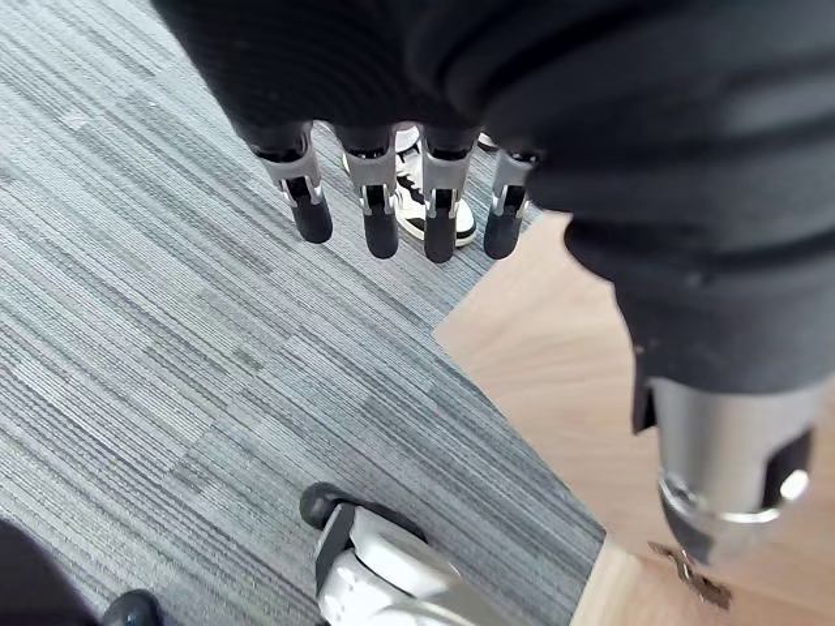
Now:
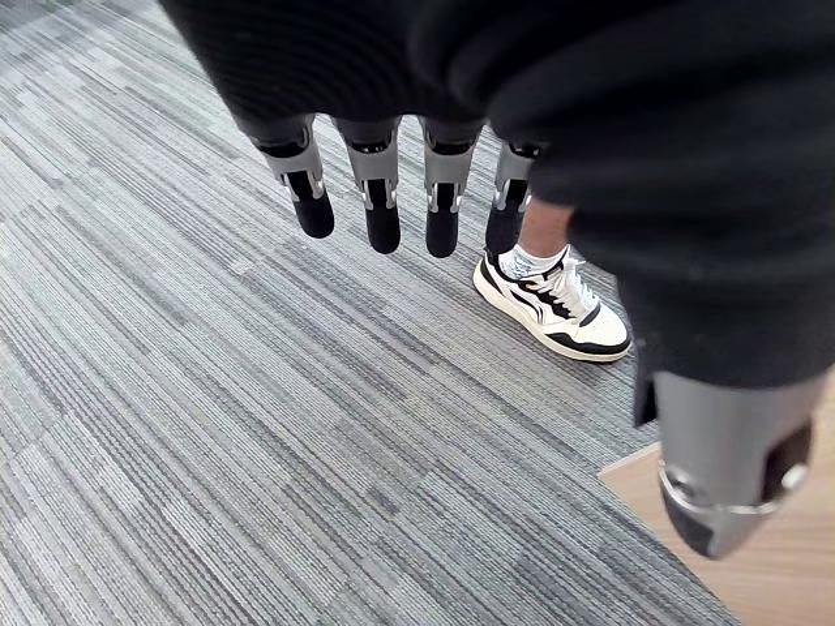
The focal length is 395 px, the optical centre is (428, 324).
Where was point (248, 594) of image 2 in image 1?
[114, 437]
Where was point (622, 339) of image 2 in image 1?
[469, 226]
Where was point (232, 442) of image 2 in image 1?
[83, 308]
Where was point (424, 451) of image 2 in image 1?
[289, 319]
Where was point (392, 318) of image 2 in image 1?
[257, 193]
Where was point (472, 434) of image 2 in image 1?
[335, 305]
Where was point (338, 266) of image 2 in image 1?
[195, 130]
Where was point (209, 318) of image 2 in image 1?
[40, 178]
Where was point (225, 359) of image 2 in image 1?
[64, 223]
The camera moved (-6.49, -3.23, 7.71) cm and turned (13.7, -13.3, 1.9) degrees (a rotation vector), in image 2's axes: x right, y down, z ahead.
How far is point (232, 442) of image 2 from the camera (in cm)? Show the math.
In image 1: (83, 308)
Lens distortion: small
Without the rotation = (83, 308) rotated by (-13.7, 13.3, -1.9) degrees = (216, 408)
Disparity in y = 408 − 442 = -34 px
Pixels from centre = 408 − 324 = 84 px
Depth = (focal length × move down − pixels from centre × move ahead) ÷ disparity = (395 × (-3.23) − 84 × 7.71) ÷ (-34) = (-1275.85 − 647.64) ÷ (-34) = -1923.49 ÷ (-34) = 56.6 cm
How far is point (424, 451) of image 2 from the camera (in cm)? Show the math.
In image 1: (289, 319)
Lens distortion: small
Without the rotation = (289, 319) rotated by (-13.7, 13.3, -1.9) degrees = (385, 416)
Disparity in x = 385 − 424 = -39 px
Pixels from centre = 385 − 428 = -43 px
Depth = (focal length × move right − pixels from centre × move ahead) ÷ disparity = (395 × (-6.49) − (-43) × 7.71) ÷ (-39) = (-2563.55 − (-331.53)) ÷ (-39) = -2232.02 ÷ (-39) = 57.2 cm
